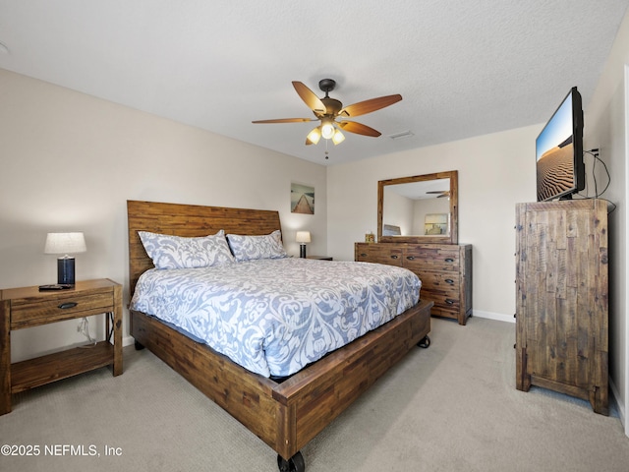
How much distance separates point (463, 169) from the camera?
162 inches

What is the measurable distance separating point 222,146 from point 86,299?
2500mm

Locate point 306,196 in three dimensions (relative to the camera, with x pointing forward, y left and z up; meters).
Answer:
(5.29, 0.16, 0.75)

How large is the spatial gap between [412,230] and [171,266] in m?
3.47

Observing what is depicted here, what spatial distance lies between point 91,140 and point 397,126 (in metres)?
3.40

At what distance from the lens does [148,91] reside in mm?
2729

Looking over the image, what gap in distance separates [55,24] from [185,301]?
202 centimetres

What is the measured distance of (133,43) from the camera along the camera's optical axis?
203 centimetres

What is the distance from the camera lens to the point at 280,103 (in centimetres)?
296

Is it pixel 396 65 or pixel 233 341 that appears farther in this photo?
pixel 396 65

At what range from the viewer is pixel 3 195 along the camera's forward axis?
7.72 ft

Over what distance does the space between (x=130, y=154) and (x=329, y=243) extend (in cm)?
370

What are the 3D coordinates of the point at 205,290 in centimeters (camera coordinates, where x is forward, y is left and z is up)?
(197, 76, -38)

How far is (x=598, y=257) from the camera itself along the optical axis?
1.83 metres

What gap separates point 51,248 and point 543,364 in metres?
3.86

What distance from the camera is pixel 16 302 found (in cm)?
193

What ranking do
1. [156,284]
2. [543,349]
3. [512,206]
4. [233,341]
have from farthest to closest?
1. [512,206]
2. [156,284]
3. [543,349]
4. [233,341]

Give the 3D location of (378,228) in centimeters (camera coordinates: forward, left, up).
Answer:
(496, -113, 13)

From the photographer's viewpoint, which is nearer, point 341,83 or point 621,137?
point 621,137

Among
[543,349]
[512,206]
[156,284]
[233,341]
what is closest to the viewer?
[233,341]

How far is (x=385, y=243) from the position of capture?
4684 mm

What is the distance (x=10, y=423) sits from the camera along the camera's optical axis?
69.7 inches

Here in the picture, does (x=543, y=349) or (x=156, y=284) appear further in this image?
(x=156, y=284)
